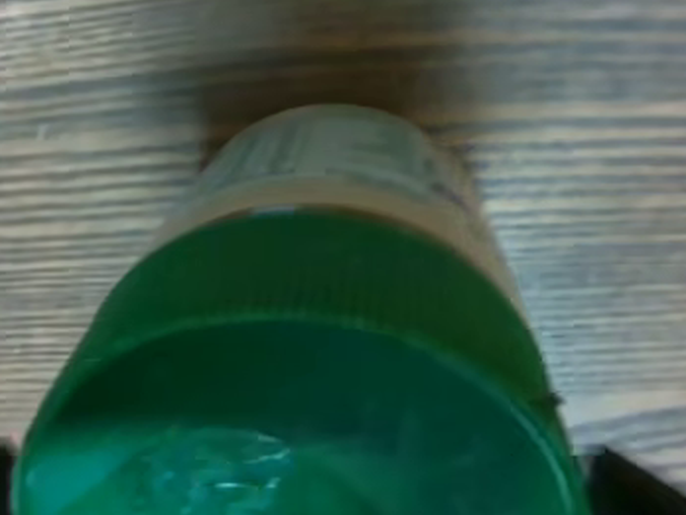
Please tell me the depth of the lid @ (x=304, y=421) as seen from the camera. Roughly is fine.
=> Approximately 63 millimeters.
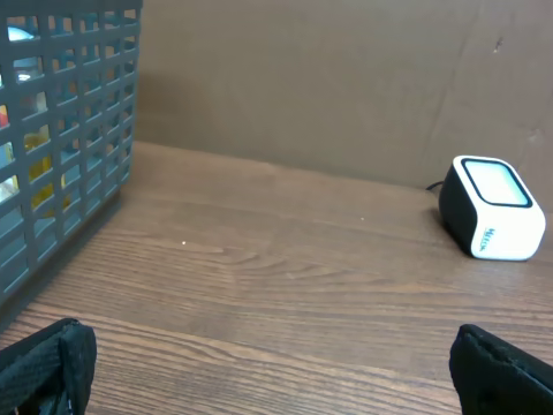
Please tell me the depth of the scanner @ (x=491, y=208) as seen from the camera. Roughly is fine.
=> Approximately 442 millimeters.
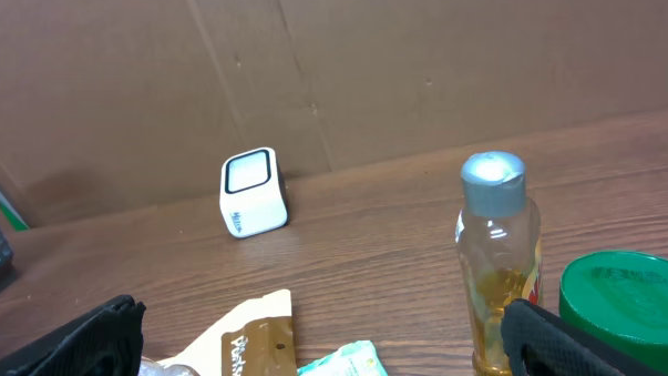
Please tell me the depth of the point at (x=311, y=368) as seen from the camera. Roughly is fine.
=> Approximately 267 millimeters.
